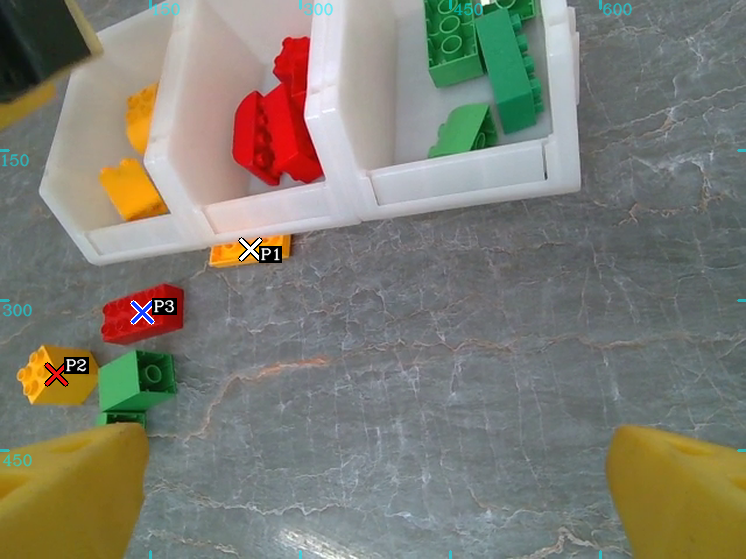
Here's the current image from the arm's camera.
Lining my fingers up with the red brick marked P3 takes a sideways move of 17.6 centimeters left.
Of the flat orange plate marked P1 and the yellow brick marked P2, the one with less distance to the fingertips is the flat orange plate.
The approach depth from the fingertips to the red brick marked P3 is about 22.3 centimeters.
